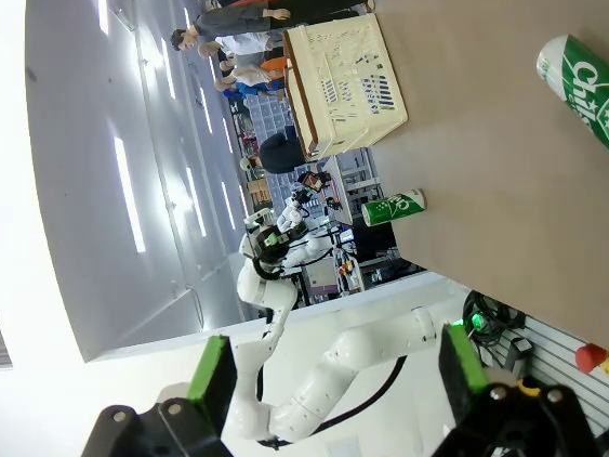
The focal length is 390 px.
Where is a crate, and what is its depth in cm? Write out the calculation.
Position in the image: (346, 102)
Edge pixels: (290, 97), (393, 71)
Apparent size = sqrt((393 - 290)^2 + (97 - 71)^2) = 106 px
Physical size ≈ 21.7 cm
Distance from the camera = focal length * physical size / apparent size = 390 * 21.7 / 106 = 79.8 cm
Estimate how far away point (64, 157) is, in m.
2.43
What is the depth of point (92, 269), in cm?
249.3
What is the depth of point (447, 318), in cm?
92.5
